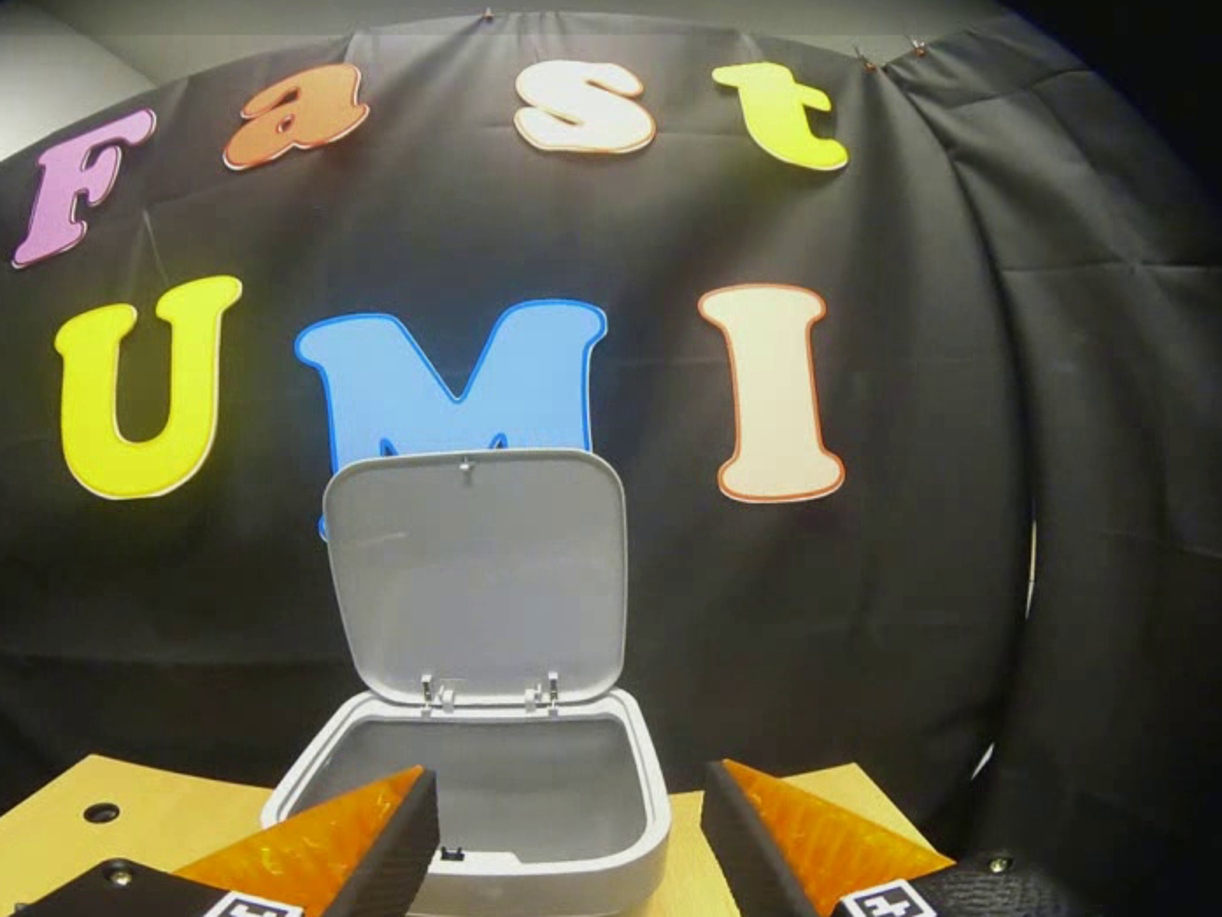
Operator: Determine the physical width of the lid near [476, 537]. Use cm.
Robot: 19.0
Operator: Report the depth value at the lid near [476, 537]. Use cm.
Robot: 34.6
